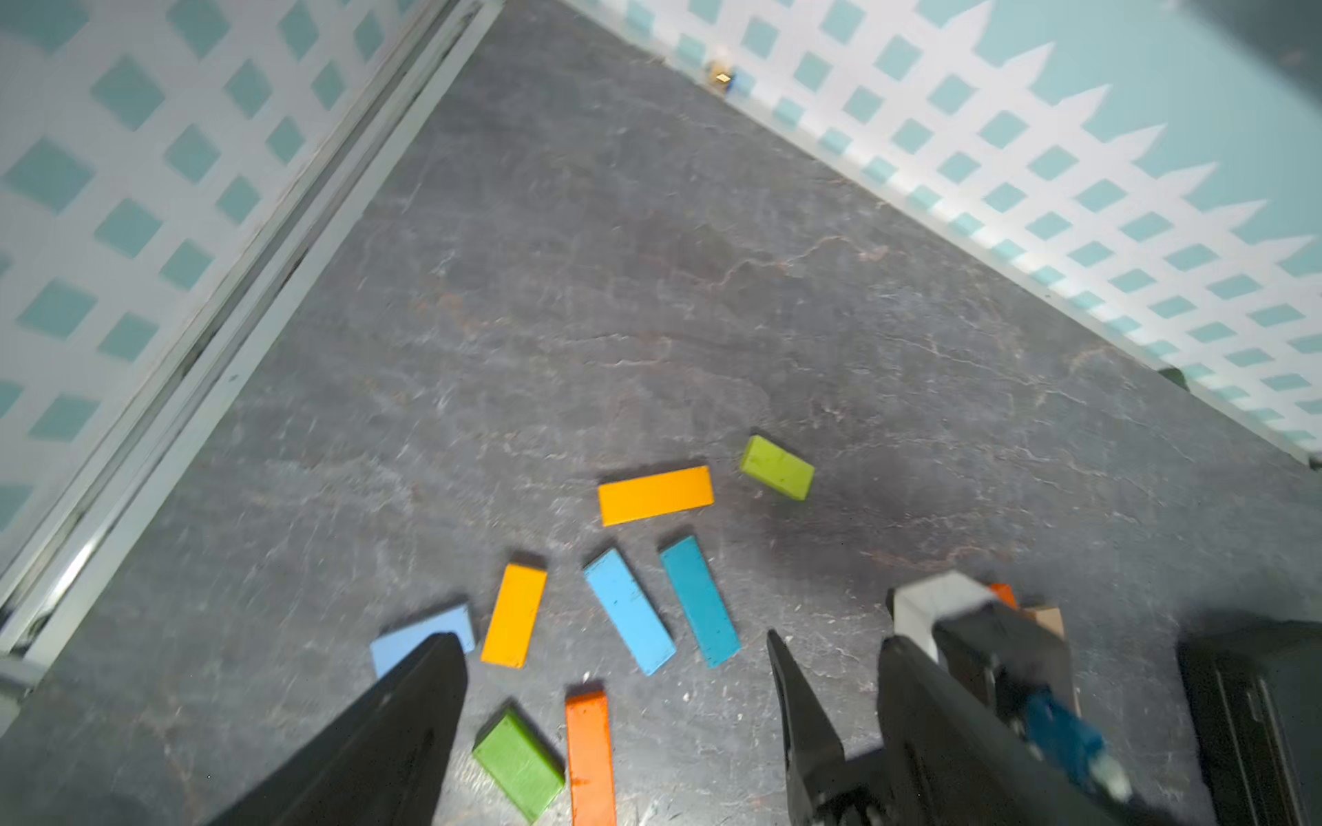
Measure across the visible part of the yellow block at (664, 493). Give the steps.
Real size ≈ 9.0 cm
Edge pixels: (600, 506), (711, 484)
Apparent size = √((711 − 600)² + (506 − 484)²) = 113 px
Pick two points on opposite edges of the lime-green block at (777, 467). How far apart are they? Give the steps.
Real size ≈ 6.4 cm
Edge pixels: (745, 450), (810, 486)
Apparent size = √((810 − 745)² + (486 − 450)²) = 74 px
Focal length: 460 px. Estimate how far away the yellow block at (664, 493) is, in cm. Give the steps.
Distance from the camera = focal length × real size / apparent size = 460 × 9.0 / 113 = 36.6 cm
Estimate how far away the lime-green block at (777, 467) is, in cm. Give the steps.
Distance from the camera = focal length × real size / apparent size = 460 × 6.4 / 74 = 39.8 cm
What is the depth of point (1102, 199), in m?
0.46
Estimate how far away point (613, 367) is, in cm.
39.0
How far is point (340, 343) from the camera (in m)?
0.34
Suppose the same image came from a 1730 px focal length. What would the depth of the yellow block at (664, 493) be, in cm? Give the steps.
Distance from the camera = focal length × real size / apparent size = 1730 × 9.0 / 113 = 137.8 cm
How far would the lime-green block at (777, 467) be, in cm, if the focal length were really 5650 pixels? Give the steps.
Distance from the camera = focal length × real size / apparent size = 5650 × 6.4 / 74 = 488.6 cm
